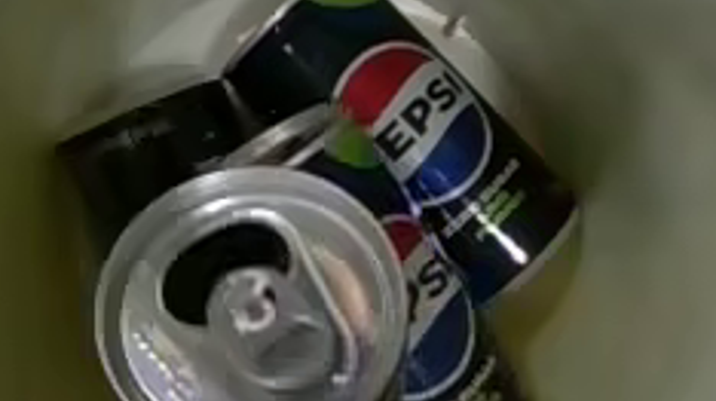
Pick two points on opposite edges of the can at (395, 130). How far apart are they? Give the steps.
Actual span ≈ 10.3 cm
Edge pixels: (277, 13), (535, 270)
Apparent span = √((535 - 277)² + (270 - 13)²) = 364 px
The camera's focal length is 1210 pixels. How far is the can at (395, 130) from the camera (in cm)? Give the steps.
Distance from the camera = focal length · actual span / apparent span = 1210 · 10.3 / 364 = 34.2 cm
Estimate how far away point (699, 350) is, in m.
0.274
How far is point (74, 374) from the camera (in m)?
0.325
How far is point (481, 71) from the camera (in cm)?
37.5
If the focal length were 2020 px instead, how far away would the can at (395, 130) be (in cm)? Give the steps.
Distance from the camera = focal length · actual span / apparent span = 2020 · 10.3 / 364 = 57.2 cm
